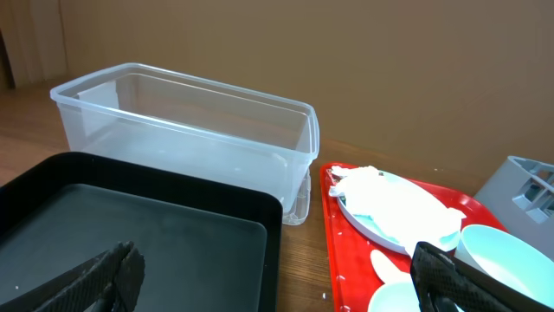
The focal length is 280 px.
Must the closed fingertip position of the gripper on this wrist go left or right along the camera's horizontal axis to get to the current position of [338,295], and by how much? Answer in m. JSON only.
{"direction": "right", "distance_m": 0.063}

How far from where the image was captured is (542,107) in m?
0.551

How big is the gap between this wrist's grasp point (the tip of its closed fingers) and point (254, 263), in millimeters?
220

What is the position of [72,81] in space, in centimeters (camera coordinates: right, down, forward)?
(-25.9, -9.4, 35.0)

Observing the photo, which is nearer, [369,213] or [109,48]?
[369,213]

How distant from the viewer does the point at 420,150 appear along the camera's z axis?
61.9cm

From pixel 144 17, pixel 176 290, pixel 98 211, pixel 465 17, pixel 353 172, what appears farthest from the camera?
pixel 144 17

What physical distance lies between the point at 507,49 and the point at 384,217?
0.408 m

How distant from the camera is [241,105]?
476mm

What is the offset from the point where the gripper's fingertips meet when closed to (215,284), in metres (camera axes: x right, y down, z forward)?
(-0.059, 0.088, 0.172)

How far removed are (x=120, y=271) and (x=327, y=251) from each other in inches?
11.35

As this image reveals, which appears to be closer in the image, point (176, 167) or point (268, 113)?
point (176, 167)

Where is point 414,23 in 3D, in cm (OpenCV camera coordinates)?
(24.9, -24.2, 50.7)

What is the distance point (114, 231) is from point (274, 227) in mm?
171

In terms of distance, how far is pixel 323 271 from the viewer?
312 millimetres

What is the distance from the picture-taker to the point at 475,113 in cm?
56.9

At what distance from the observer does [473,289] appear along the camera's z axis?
65 mm

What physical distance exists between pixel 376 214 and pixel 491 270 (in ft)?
0.524

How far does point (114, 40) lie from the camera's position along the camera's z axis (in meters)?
0.579

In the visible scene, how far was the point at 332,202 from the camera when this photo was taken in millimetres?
415

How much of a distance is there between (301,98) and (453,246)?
0.377 meters

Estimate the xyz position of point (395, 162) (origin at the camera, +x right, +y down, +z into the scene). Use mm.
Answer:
(250, 12, 597)

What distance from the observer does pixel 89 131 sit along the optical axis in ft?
1.079

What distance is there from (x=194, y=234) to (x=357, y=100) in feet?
1.398

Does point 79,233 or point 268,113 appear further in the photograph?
point 268,113

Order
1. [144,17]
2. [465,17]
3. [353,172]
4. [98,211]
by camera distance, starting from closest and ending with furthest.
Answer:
[98,211], [353,172], [465,17], [144,17]

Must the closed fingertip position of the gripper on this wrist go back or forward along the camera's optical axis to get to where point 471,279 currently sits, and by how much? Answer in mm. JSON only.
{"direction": "back", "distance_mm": 28}
